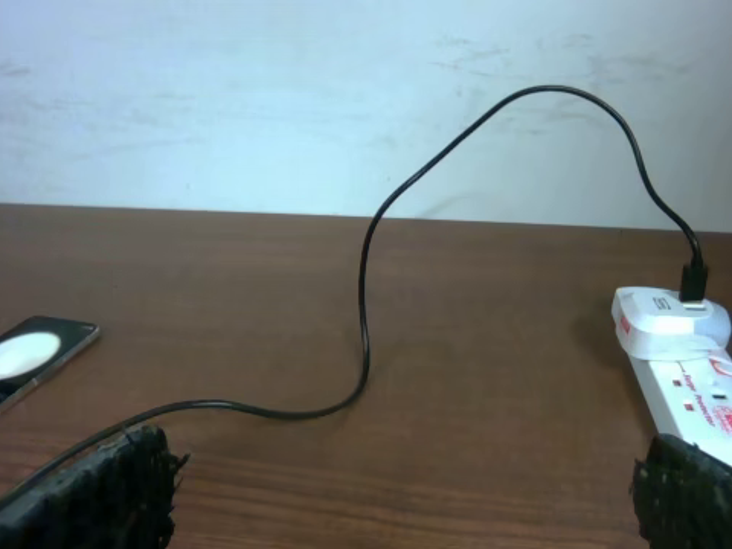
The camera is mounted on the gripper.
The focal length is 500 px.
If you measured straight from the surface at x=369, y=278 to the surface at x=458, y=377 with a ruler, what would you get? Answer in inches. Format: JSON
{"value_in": 6.6}

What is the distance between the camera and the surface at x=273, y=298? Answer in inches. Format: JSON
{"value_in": 18.8}

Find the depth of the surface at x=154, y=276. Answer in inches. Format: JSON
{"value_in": 20.6}

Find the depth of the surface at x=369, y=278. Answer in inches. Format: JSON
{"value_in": 19.7}

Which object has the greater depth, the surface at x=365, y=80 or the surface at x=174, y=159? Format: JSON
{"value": "surface at x=174, y=159"}

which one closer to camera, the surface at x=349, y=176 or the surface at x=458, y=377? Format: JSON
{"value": "surface at x=458, y=377"}

